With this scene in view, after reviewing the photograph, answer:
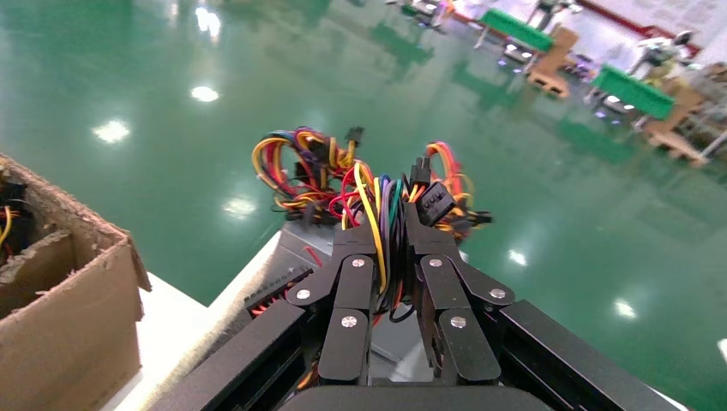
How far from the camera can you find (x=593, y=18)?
4070mm

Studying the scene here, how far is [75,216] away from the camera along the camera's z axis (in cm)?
36.4
